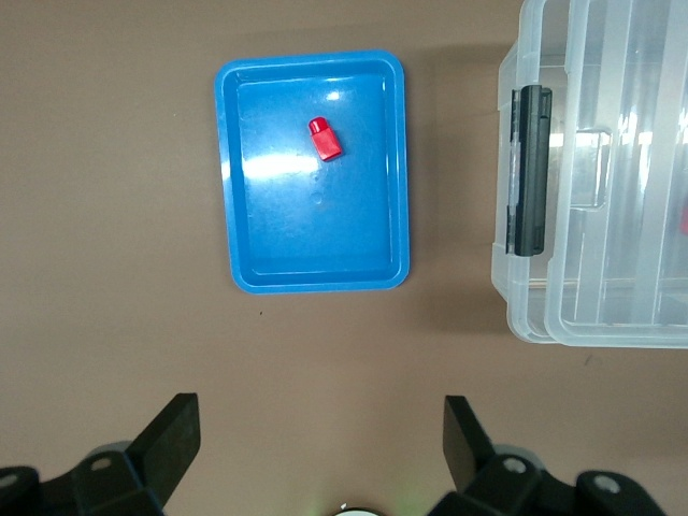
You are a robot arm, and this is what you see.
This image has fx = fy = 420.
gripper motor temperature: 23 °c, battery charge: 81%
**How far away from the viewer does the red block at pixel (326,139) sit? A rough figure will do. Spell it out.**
Fifty-nine centimetres.

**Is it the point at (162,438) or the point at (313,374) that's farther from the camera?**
The point at (313,374).

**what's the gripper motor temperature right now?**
23 °c

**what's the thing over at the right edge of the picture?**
it's a see-through storage box with a dark latch on its side.

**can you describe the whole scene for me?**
a blue tray with a small red piece in it sits on a plain tan surface, with a clear container off to the right. two black gripper fingers poke in from the bottom of the view.

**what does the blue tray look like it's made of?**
it looks like shiny, smooth plastic.

